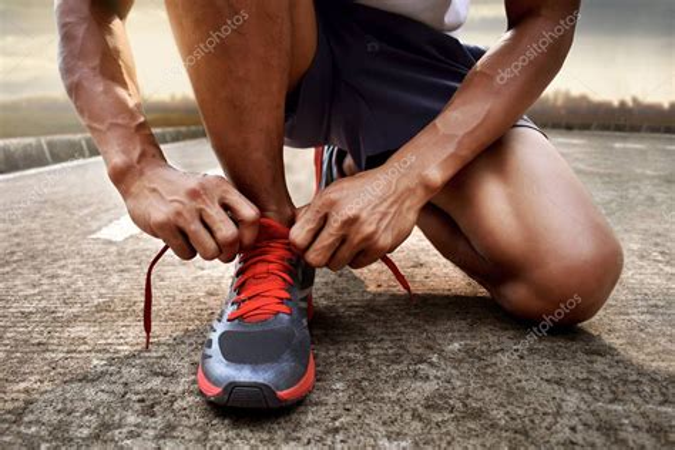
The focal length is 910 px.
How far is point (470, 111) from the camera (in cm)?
100.0
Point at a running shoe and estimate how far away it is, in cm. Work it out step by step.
Pixel: (261, 328)
Opposite edges: (247, 407), (279, 224)
Size in the image = sqrt((279 - 247)^2 + (407 - 224)^2) = 186 px
Real size: about 18.0 cm
Distance = focal length * real size / size in the image = 910 * 18.0 / 186 = 88.1 cm
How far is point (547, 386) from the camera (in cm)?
86.7
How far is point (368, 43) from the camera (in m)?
1.137
